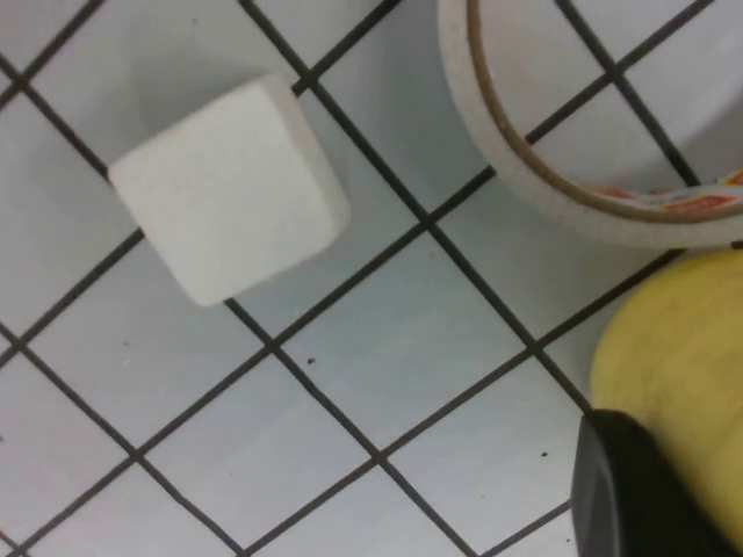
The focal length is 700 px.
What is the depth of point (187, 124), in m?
0.129
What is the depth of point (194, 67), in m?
0.154
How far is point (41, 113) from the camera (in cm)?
15.9
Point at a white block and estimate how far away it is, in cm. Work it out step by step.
Location: (228, 192)
Opposite edges: (148, 238), (320, 147)
Size in pixels = sqrt((320 - 148)^2 + (238 - 147)^2) = 195 px
True size ≈ 3.7 cm
Distance from the camera = focal length * true size / size in pixels = 700 * 3.7 / 195 = 13.3 cm
